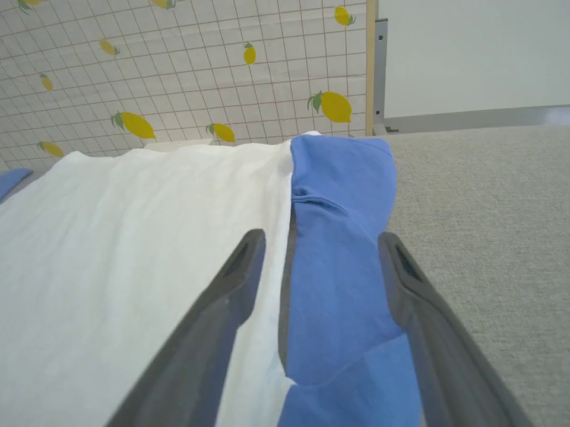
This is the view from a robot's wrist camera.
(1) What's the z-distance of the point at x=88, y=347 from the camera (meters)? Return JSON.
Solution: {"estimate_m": 0.171}
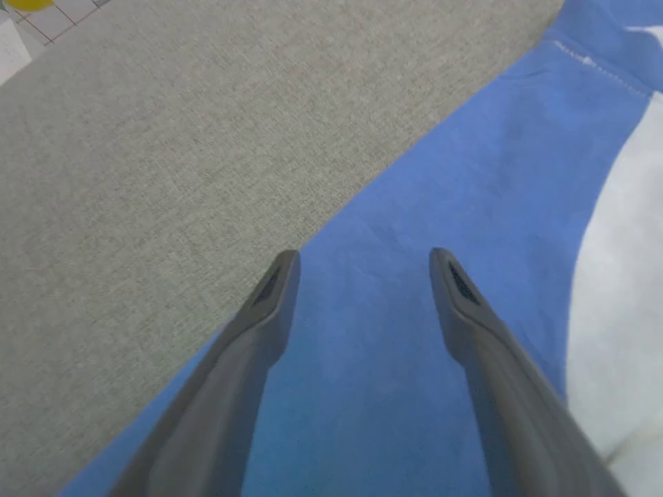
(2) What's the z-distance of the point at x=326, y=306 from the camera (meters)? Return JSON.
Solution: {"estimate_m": 0.115}
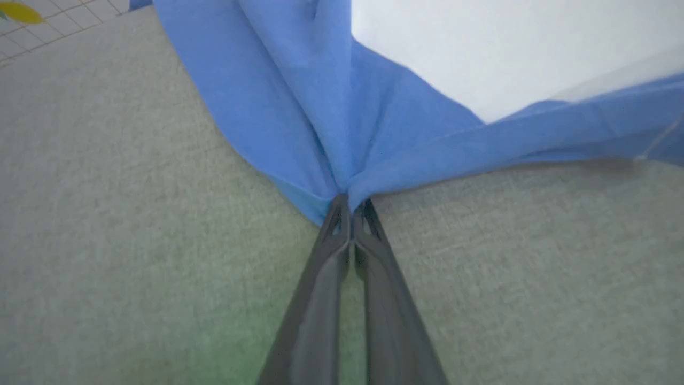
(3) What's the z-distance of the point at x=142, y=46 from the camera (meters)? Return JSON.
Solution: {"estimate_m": 0.153}
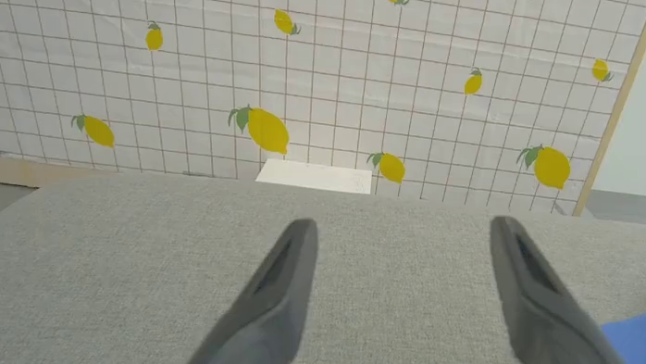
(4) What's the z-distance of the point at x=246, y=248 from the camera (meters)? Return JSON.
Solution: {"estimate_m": 0.335}
